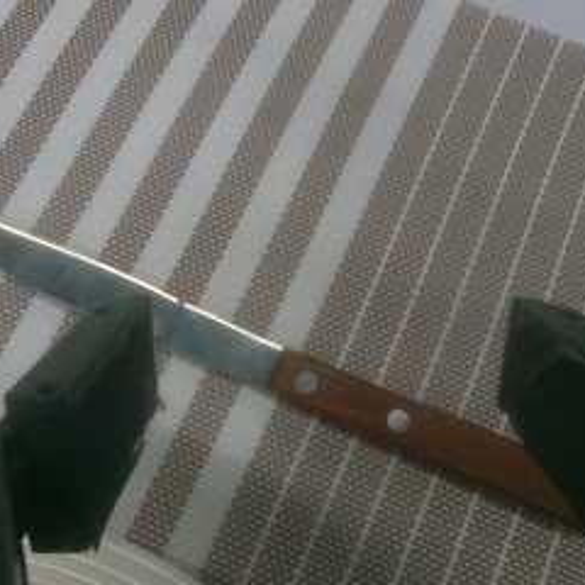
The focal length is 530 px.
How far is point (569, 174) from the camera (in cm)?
18.6
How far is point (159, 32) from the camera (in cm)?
18.9
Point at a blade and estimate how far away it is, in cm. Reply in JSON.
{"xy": [69, 276], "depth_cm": 16.7}
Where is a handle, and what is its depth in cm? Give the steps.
Location: (454, 444)
Endpoints: (425, 460), (444, 415)
Span in pixels = √((444 - 425)² + (460 - 415)²) = 49 px
Physical span ≈ 1.5 cm
Distance = focal length · physical span / span in pixels = 530 · 1.5 / 49 = 16.2 cm
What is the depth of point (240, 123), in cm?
18.3
